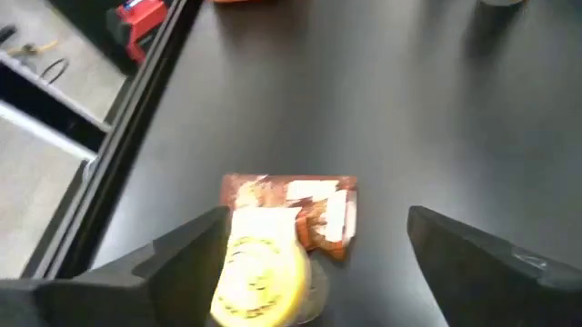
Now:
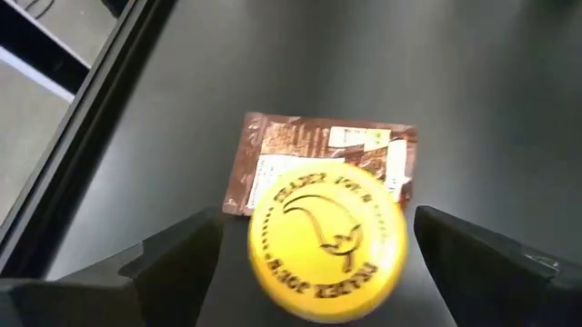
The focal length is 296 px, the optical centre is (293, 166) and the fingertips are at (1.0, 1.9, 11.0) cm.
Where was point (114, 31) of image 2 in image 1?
[124, 95]
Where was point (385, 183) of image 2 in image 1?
[326, 227]
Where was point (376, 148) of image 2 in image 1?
[321, 199]
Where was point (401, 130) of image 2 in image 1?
[344, 182]
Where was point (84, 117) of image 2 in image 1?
[104, 171]
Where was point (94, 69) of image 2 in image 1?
[111, 132]
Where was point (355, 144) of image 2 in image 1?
[305, 197]
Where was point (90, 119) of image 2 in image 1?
[108, 173]
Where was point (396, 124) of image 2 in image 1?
[342, 176]
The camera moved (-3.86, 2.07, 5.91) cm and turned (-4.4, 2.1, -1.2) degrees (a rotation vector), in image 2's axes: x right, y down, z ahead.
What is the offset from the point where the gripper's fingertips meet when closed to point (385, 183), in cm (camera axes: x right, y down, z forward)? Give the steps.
Match in image 1: (326, 227)
Lens distortion: small
Without the rotation = (326, 227) rotated by (4.4, -2.1, 1.2) degrees = (314, 204)
Shift in x = 314 - 385 = -71 px
Pixels from centre = 314 - 293 = 21 px
Depth = (focal length × move right - pixels from centre × move ahead) / shift = (296 × (-3.86) - 21 × 5.91) / (-71) = (-1142.56 - 124.11) / (-71) = -1266.67 / (-71) = 17.8 cm
Right of the camera = (x - centre x) × depth / focal length = (385 - 293) × 17.8 / 296 = 5.5 cm
Down from the camera = (y - centre y) × depth / focal length = (183 - 166) × 17.8 / 296 = 1.0 cm
Offset = (right, down, depth) - fingertips = (5.5, 1.0, 17.8) - (1.0, 1.9, 11.0) = (4.5, -0.9, 6.8) cm
Between the fingers? no
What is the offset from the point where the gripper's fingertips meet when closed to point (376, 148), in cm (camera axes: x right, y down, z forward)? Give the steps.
Match in image 1: (321, 199)
Lens distortion: small
Without the rotation = (321, 199) rotated by (4.4, -2.1, 1.2) degrees = (310, 177)
Shift in x = 310 - 376 = -66 px
Pixels from centre = 310 - 293 = 17 px
Depth = (focal length × move right - pixels from centre × move ahead) / shift = (296 × (-3.86) - 17 × 5.91) / (-66) = (-1142.56 - 100.47) / (-66) = -1243.03 / (-66) = 18.8 cm
Right of the camera = (x - centre x) × depth / focal length = (376 - 293) × 18.8 / 296 = 5.3 cm
Down from the camera = (y - centre y) × depth / focal length = (148 - 166) × 18.8 / 296 = -1.1 cm
Offset = (right, down, depth) - fingertips = (5.3, -1.1, 18.8) - (1.0, 1.9, 11.0) = (4.3, -3.0, 7.8) cm
Between the fingers? no
